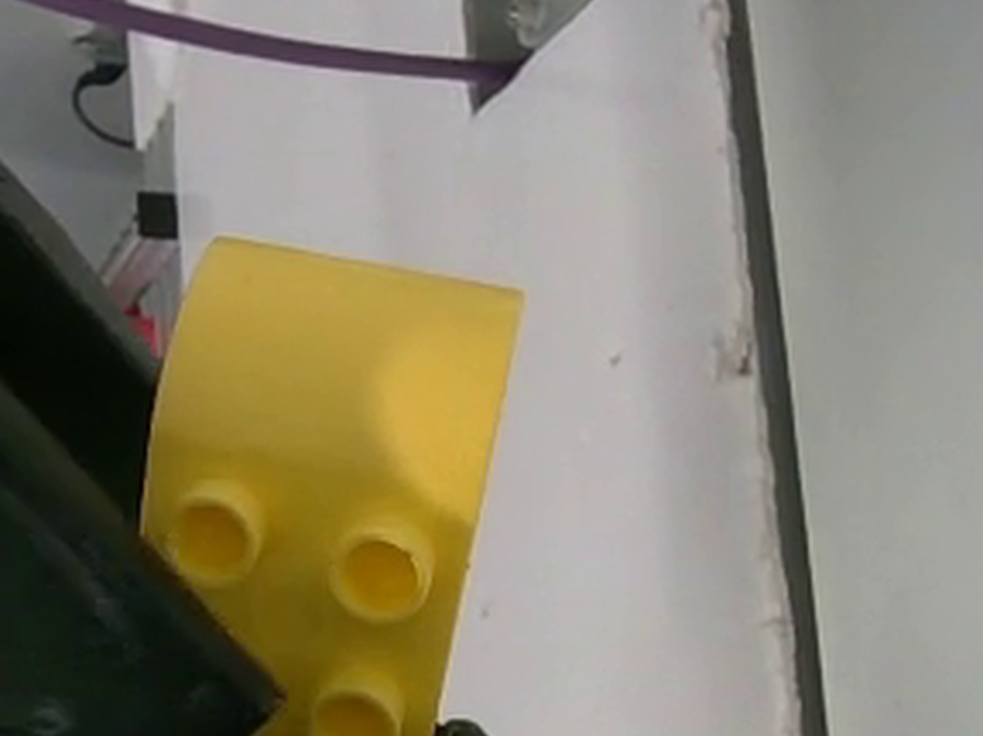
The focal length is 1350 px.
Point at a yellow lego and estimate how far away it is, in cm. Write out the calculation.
Pixel: (330, 395)
Edges: (146, 505), (465, 571)
Span in pixels = √((465 − 146)² + (571 − 505)²) = 326 px
Real span ≈ 3.0 cm
Distance = focal length × real span ÷ span in pixels = 1350 × 3.0 ÷ 326 = 12.4 cm
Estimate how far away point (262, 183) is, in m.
0.688
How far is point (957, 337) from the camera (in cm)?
28.2
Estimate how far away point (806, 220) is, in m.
0.324
